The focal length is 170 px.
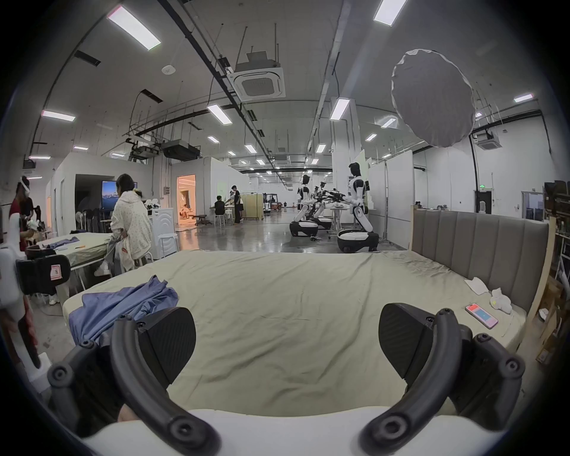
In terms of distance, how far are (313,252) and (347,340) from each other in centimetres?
258.9

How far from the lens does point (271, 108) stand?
20.633 feet

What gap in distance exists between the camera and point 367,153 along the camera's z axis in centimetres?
808.0

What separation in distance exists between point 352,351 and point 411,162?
3016 mm

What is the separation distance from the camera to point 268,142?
859.6 cm

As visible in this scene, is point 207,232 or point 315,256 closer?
point 315,256

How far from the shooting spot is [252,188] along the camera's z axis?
27.549 ft

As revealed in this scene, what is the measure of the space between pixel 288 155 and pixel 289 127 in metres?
1.54

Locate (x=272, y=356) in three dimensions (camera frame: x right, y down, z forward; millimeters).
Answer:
(-29, 310, 333)

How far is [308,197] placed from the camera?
417.5 cm

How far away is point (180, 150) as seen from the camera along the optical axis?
224.04 inches

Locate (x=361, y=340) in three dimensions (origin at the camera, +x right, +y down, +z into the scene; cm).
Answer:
(20.9, 30.8, 36.6)

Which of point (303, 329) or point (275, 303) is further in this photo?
point (275, 303)

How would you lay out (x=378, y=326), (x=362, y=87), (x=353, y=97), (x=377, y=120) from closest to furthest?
(x=378, y=326), (x=362, y=87), (x=353, y=97), (x=377, y=120)

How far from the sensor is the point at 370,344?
1.130ft

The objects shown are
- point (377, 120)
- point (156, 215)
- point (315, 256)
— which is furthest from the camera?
point (377, 120)

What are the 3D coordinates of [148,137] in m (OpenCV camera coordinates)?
(-6.078, -4.068, 5.199)

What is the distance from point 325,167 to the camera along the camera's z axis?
8.24 m

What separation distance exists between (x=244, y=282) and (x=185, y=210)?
815.9 cm

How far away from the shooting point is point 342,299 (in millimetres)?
597

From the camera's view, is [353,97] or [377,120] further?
[377,120]

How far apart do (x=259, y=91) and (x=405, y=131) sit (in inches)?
312.54

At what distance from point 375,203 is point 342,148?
3.30m
